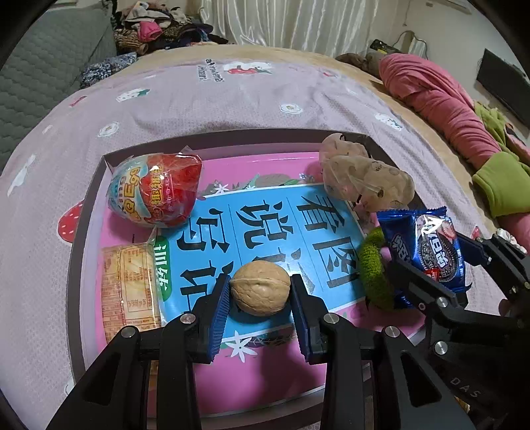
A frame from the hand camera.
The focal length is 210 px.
**Supposing the image were spun a quarter turn twice, would the green scrunchie seen at 376,268 lie to the right or left of the book?**
left

**Camera's view: is rightward or leftward the way to push the cracker pack so it ends up touching the beige scrunchie seen at 364,175?**
rightward

**Rejecting the object shown higher in the frame, which of the beige scrunchie seen at 364,175 or the walnut would be chosen?**
the walnut

**Suppose the photo fades out column by column, beginning on the left. Is the green scrunchie seen at 376,268 gone before the middle of the picture?**
no

**If the walnut's image x-coordinate (increasing rightward) were mistakenly reported using the red toy egg seen at 156,190's, would the value be too large or too small?**
too small

**In a horizontally flipped copy of this photo, which side of the walnut would the beige scrunchie seen at 364,175 be on: left or right?**
left

